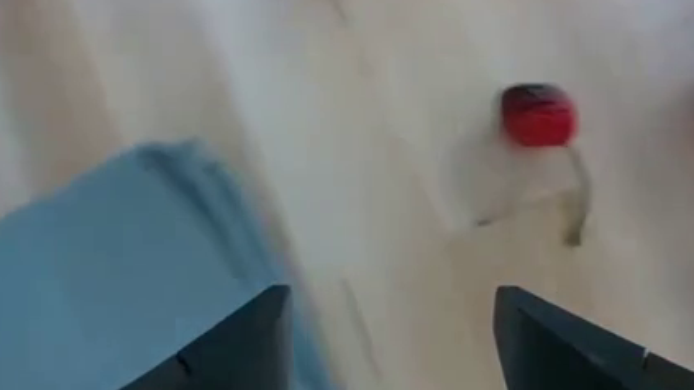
Q1. I need to know which of point x=584, y=385 and the grey cloth at x=81, y=310 is farther from the camera.
A1. grey cloth at x=81, y=310

Q2. Is point x=187, y=4 farther from the camera than point x=452, y=372, or is it the other way around?
A2. point x=187, y=4

Q3. Determine whether point x=173, y=336 is located at a distance greater than 0.07 m from the camera. Reply YES or NO.
A3. YES

Q4. How far away does point x=620, y=10 sit from the point where this was shot in metres? A rough figure will do. Leave out the unit.
A4. 0.17

Q5. Tell me the distance from the viewpoint to point x=676, y=202. Use metres. A rough figure will do. Leave out the unit.
A5. 0.16

Q6. For the log: distance between point x=173, y=336 and the grey cloth at x=81, y=310 in metres? A rough figure will do. Leave out the unit.
A6. 0.03

Q7. Range to point x=632, y=302 in metres? A rough figure will do. Leave out the unit.
A7. 0.16

